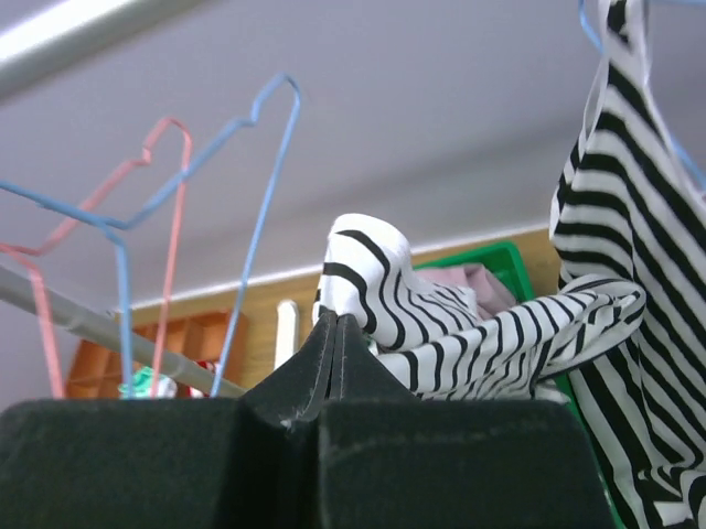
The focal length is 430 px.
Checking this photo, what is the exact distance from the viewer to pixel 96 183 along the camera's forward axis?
23.19 inches

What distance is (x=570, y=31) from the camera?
412 mm

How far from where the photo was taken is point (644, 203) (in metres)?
0.326

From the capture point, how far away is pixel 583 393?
51.0cm

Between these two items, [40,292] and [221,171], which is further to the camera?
[221,171]

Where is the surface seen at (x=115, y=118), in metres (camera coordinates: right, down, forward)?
(-0.279, -0.172, 0.497)

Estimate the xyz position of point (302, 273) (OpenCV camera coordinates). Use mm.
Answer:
(-95, 13, 774)

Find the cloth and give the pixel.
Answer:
[441,332]

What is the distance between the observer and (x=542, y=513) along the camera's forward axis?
2.9 centimetres

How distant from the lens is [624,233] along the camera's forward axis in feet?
1.272

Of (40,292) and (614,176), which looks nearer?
(40,292)

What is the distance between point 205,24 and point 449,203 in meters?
0.380

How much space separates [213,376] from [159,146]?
290 mm

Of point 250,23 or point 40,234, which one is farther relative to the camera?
point 40,234

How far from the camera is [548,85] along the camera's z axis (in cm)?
46.2

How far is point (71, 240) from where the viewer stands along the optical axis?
27.66 inches

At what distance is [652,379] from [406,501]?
478mm

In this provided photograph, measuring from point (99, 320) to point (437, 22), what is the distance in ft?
1.318
